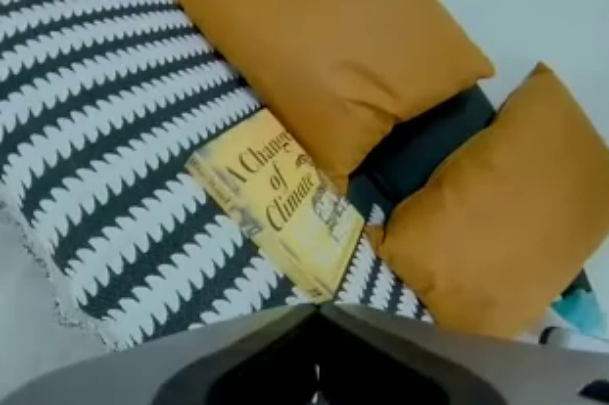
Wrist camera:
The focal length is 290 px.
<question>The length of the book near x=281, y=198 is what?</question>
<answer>23.5 centimetres.</answer>
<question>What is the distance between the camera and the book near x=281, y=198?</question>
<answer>36.0 centimetres.</answer>
